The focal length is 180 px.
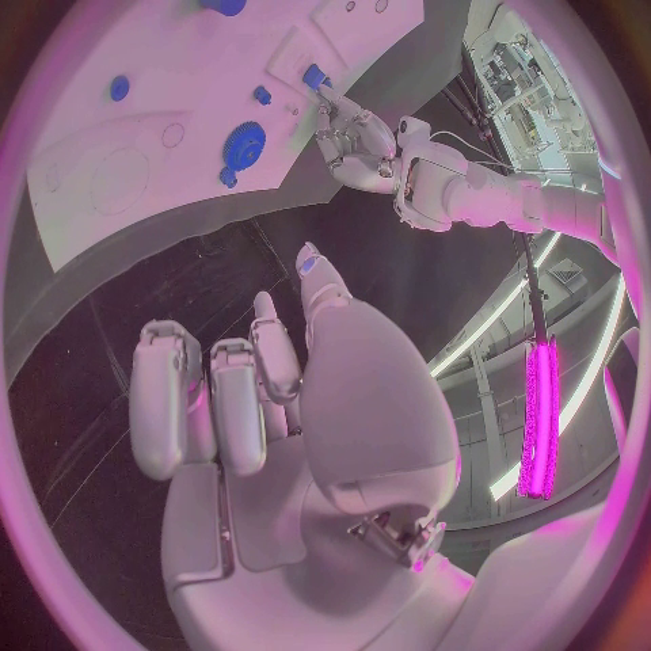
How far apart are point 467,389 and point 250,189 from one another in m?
2.855

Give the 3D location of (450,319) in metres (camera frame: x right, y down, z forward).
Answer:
(0.781, -0.025, 0.925)

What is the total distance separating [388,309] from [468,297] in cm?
48.7

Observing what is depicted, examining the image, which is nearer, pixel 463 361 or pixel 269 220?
pixel 269 220

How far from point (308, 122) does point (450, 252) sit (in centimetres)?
86.0

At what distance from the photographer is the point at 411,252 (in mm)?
819

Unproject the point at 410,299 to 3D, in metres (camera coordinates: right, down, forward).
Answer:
(0.500, -0.113, 0.934)

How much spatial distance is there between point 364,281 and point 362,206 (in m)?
0.312

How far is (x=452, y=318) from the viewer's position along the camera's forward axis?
3.010 ft

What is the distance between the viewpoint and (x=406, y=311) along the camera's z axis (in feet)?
3.194

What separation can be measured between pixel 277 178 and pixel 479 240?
0.968 m

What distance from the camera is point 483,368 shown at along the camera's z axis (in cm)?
172.1

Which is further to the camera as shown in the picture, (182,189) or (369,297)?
(369,297)

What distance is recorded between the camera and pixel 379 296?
38.16 inches

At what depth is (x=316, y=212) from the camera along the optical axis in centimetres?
83.8

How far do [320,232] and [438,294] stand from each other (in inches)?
27.26

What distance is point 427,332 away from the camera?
100.4cm

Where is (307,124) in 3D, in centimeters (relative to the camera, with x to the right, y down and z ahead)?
(-2.0, -26.8, 23.6)

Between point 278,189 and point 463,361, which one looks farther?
point 463,361

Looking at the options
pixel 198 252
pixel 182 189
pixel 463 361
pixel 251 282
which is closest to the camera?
pixel 182 189

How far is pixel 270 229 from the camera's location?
0.916 metres

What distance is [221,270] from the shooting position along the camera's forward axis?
0.738 m

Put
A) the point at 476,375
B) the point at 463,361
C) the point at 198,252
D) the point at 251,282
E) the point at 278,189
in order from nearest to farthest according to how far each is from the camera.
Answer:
the point at 278,189, the point at 198,252, the point at 251,282, the point at 476,375, the point at 463,361
